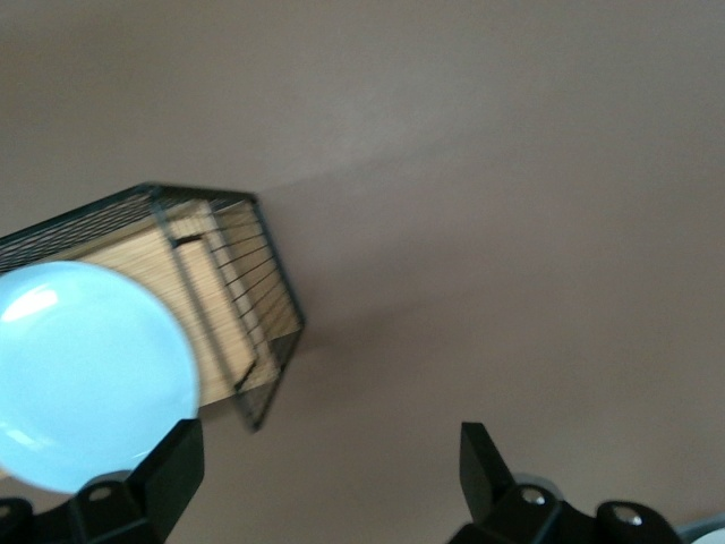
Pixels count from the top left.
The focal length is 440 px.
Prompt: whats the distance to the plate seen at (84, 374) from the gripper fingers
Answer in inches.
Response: Around 10.9 in.

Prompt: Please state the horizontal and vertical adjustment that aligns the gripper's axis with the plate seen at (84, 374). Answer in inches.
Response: 8.2 in to the left, 1.6 in down.

